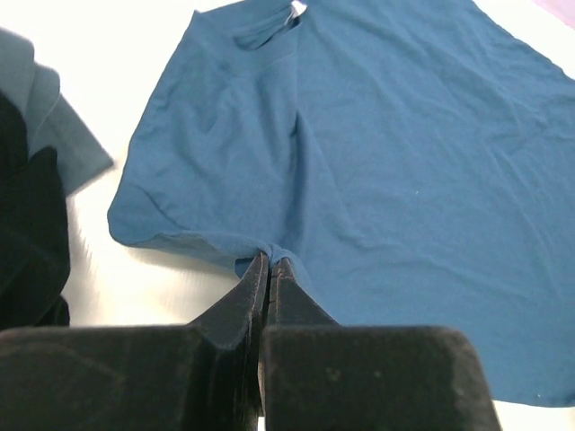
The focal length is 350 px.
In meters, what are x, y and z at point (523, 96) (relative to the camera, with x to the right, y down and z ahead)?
(0.330, -0.174, 0.491)

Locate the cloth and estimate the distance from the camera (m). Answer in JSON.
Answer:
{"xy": [377, 162], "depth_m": 0.376}

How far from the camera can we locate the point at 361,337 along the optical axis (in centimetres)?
3.4

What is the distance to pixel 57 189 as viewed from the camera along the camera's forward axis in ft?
0.757

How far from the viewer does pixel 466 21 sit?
18.40 inches

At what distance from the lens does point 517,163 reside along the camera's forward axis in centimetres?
46.7

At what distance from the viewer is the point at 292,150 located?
33.8 centimetres

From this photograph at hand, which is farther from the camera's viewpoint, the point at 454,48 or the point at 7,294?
the point at 454,48

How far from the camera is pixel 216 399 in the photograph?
0.052 metres

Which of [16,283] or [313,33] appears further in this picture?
[313,33]

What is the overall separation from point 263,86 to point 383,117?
0.139 meters

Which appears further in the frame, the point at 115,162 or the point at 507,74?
the point at 507,74

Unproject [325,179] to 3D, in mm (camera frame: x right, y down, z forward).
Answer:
(35, -40, 348)

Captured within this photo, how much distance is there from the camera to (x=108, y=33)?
11.37 inches

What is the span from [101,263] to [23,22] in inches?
7.60

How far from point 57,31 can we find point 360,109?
0.280 meters

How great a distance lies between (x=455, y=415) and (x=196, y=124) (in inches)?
12.21

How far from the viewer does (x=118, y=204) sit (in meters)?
0.270
